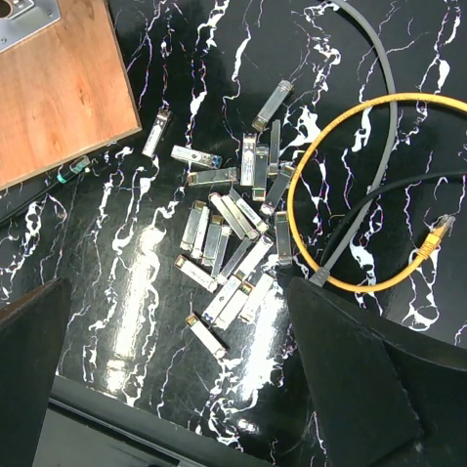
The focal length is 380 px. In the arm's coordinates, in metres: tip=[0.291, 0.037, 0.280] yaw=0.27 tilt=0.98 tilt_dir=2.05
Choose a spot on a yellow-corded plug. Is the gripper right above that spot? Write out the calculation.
Yellow-corded plug: at (437, 235)
Going straight down, the gripper lands at: (253, 273)
Gap right in the picture ≈ 0.168 m
Gap up in the picture ≈ 0.034 m
Picture right, in the arm's axes = (cos(yaw), sin(yaw)) = (cos(0.27), sin(0.27)) = (0.964, 0.267)
Picture up, in the arm's axes = (-sin(yaw), cos(yaw)) = (-0.267, 0.964)
Move = gap right × picture right + gap up × picture up = 0.168 × (0.964, 0.267) + 0.034 × (-0.267, 0.964) = (0.153, 0.078) m
Goal = tip + move = (0.291, 0.037) + (0.153, 0.078) = (0.444, 0.115) m
Length of the move = √(0.153² + 0.078²) = 0.172 m
Lined up (within 0.02 m)? 0.172 ≥ 0.02, so no
